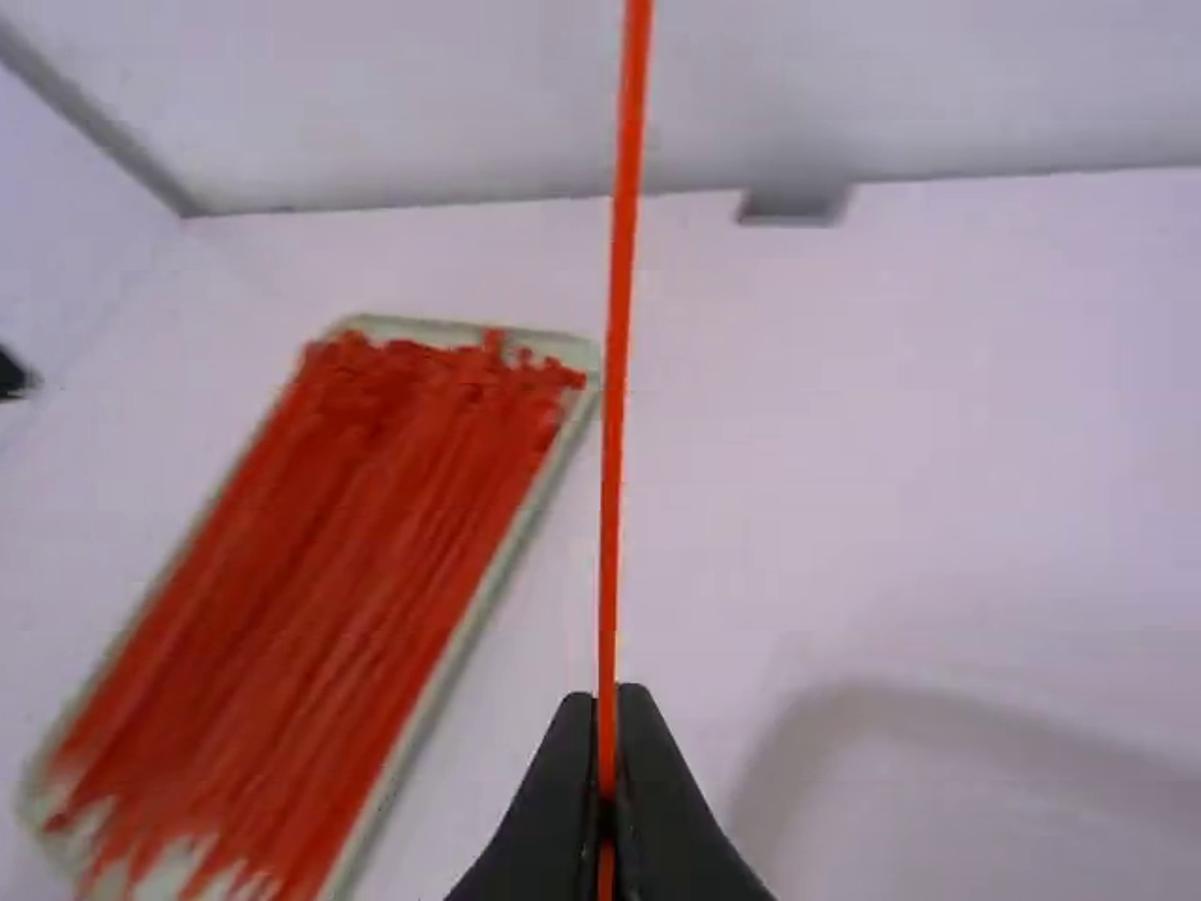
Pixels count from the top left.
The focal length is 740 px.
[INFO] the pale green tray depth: 40 centimetres
